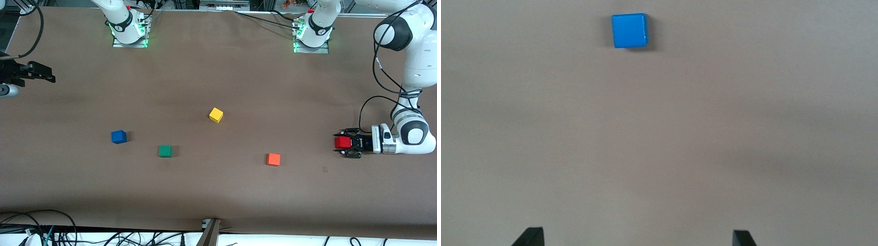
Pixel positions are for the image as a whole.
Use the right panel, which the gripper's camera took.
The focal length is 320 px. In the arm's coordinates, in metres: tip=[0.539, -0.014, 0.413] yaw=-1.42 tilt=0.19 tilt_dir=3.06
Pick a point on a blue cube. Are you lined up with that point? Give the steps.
Blue cube: pixel (629, 30)
Spot straight below the gripper: (664, 83)
Gap right in the picture ≈ -0.052 m
Gap up in the picture ≈ 0.092 m
Picture right, in the arm's axes = (cos(yaw), sin(yaw)) = (cos(-1.42), sin(-1.42)) = (0.150, -0.989)
Picture up, in the arm's axes = (-sin(yaw), cos(yaw)) = (0.989, 0.150)
Move = gap right * picture right + gap up * picture up = -0.052 * (0.150, -0.989) + 0.092 * (0.989, 0.150) = (0.083, 0.065) m
Goal = tip + move = (0.539, -0.014) + (0.083, 0.065) = (0.622, 0.051) m
Length of the move = sqrt(0.083^2 + 0.065^2) = 0.105 m
Lined up (within 0.02 m)? 0.105 >= 0.02, so no
